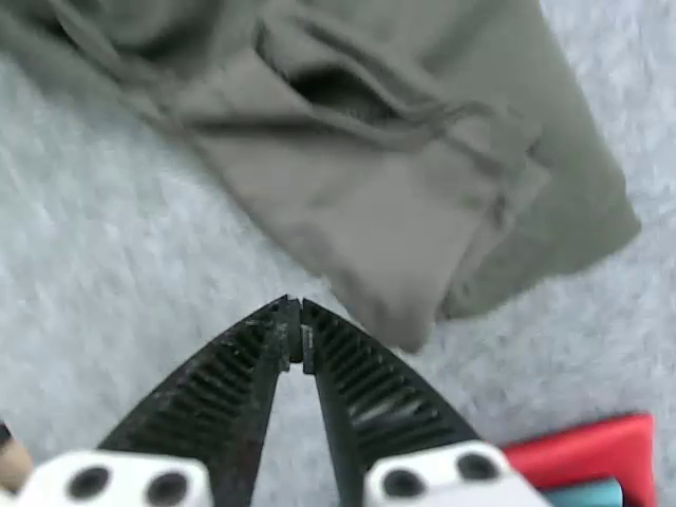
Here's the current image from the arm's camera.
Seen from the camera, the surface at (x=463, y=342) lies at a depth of two hundred twenty-eight millimetres.
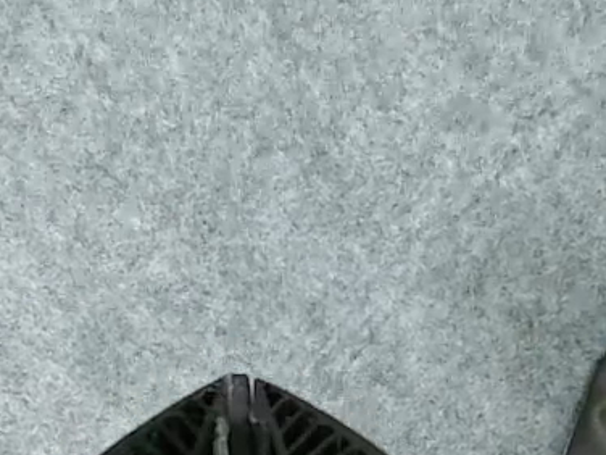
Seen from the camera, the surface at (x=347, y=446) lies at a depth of one hundred nine millimetres.
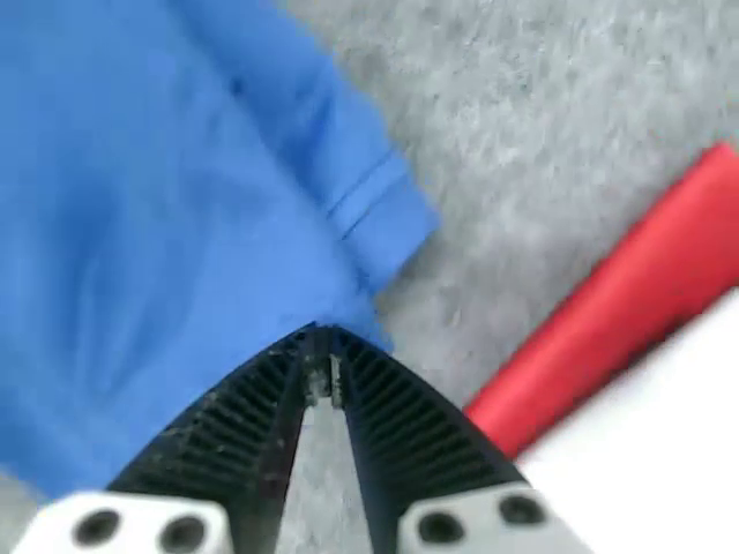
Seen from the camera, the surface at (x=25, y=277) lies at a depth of one hundred sixty-five millimetres.
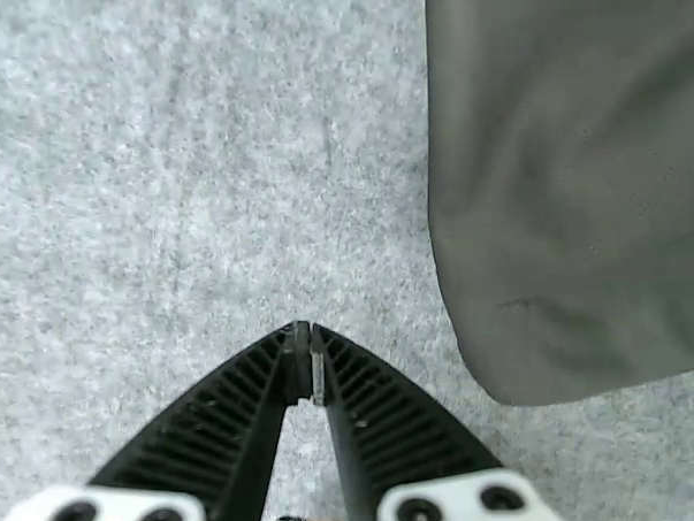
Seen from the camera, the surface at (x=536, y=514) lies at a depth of seventy-three millimetres.
